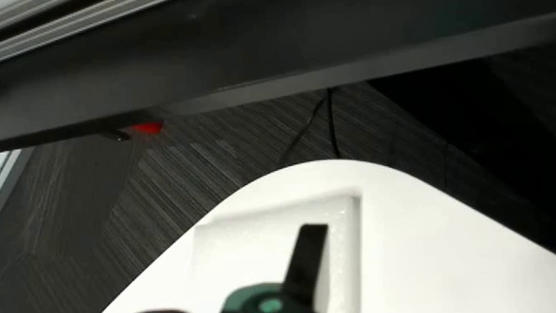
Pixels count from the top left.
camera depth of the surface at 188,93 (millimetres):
275
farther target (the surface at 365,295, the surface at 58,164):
surface at 58,164
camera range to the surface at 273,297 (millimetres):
117
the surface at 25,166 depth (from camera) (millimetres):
2365
